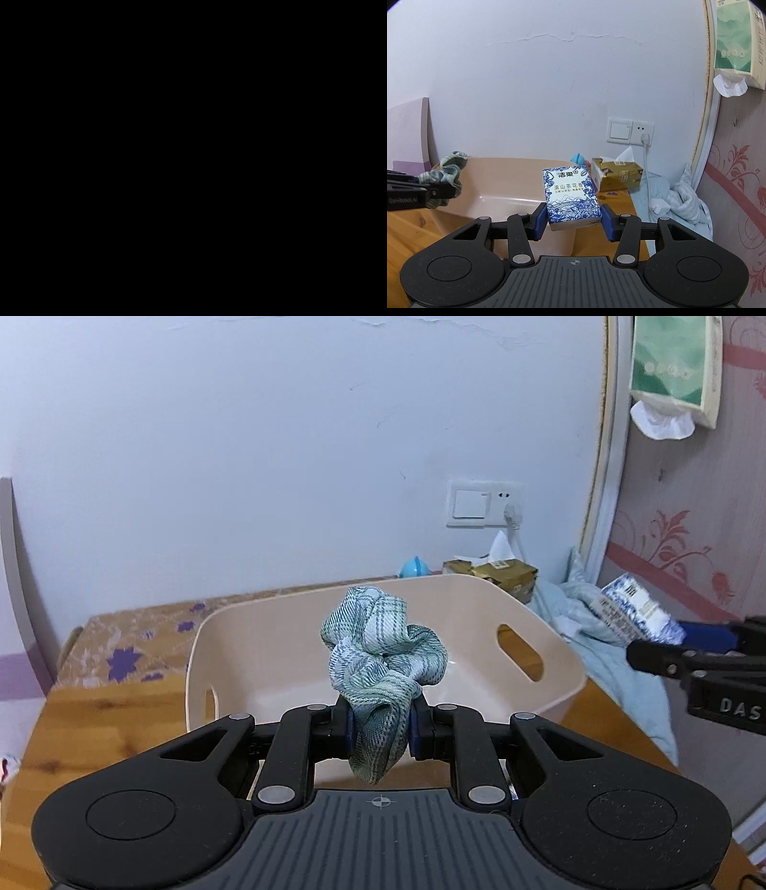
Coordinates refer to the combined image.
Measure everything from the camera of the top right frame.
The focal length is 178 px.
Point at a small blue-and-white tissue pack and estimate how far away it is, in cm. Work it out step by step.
Pixel: (570, 195)
Edges: (546, 200), (595, 194)
Span in pixels = √((595 - 546)² + (200 - 194)²) = 49 px
Actual span ≈ 4.0 cm
Depth = focal length · actual span / span in pixels = 178 · 4.0 / 49 = 14.5 cm
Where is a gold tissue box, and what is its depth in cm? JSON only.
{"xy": [617, 176], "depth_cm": 47.3}
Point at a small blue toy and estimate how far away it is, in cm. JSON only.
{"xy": [578, 158], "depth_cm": 54.7}
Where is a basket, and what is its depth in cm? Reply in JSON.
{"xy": [500, 189], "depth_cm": 42.3}
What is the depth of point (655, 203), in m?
0.490
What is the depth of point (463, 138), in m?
0.634
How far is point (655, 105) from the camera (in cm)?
55.4
